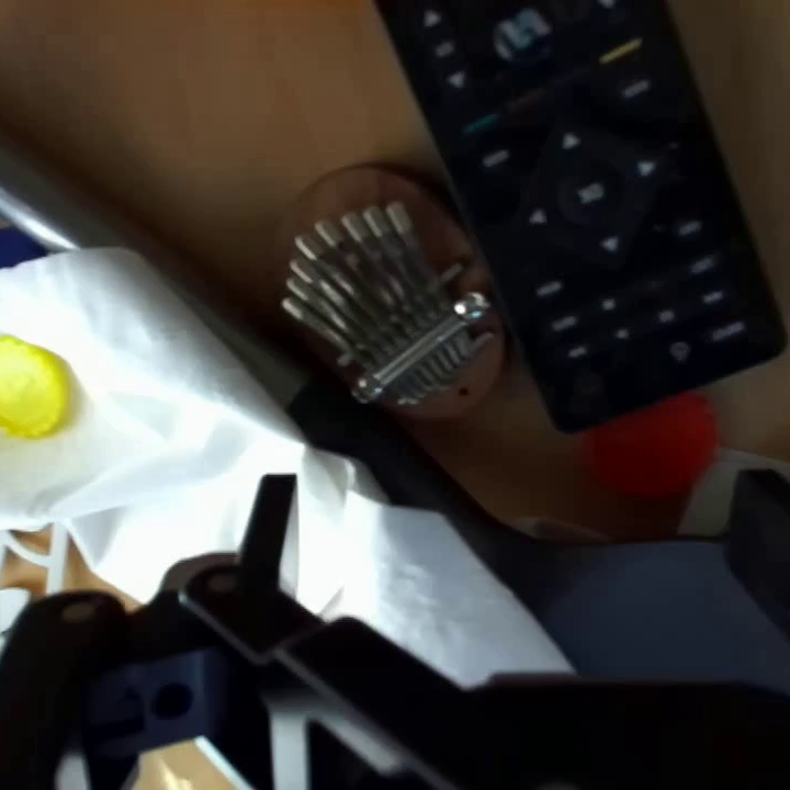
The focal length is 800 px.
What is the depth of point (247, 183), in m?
0.22
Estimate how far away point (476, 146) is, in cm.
18.1
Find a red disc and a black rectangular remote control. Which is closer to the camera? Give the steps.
Red disc: pixel (652, 448), depth ≈ 21.0 cm
Black rectangular remote control: pixel (554, 89), depth ≈ 17.4 cm
Compare the depths: 17.4 < 21.0
Closer: black rectangular remote control
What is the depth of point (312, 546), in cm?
20.4
